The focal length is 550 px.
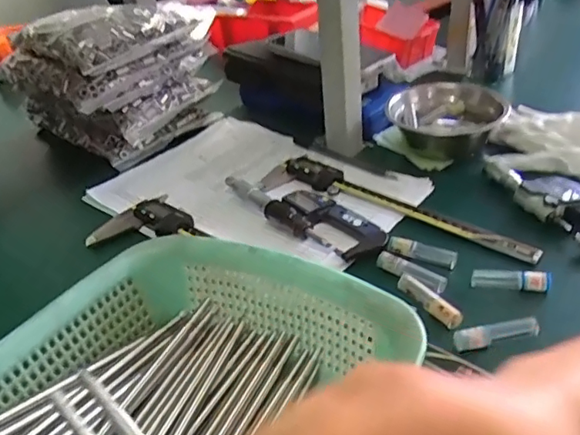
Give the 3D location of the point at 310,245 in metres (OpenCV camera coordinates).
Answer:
(0.018, 0.024, 0.473)

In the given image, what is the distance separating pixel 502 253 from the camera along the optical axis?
1.448 ft

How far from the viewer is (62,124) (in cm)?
68.0

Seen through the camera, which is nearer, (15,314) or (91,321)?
(91,321)

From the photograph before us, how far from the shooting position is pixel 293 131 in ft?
2.185

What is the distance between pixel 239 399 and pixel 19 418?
11.9 cm

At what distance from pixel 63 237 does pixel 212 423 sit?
1.618ft

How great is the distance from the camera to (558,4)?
0.944 m

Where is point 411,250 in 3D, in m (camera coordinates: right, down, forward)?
(0.102, 0.028, 0.452)

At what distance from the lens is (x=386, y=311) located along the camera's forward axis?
311 mm

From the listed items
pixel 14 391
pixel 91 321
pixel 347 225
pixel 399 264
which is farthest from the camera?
pixel 347 225

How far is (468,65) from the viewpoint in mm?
764

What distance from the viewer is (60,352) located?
343 mm

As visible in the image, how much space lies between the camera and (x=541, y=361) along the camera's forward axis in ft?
0.721

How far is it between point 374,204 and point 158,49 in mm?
297

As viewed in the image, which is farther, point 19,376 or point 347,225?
point 347,225

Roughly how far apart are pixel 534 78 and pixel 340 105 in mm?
727

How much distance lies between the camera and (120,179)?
590 mm

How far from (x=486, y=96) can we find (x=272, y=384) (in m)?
0.407

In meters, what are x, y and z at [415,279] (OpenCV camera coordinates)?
(0.097, 0.048, 0.417)

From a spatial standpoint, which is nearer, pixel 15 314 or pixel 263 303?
pixel 263 303

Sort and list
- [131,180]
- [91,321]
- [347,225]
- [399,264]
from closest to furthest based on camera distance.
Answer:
1. [91,321]
2. [399,264]
3. [347,225]
4. [131,180]

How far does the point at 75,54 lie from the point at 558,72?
95.5 cm
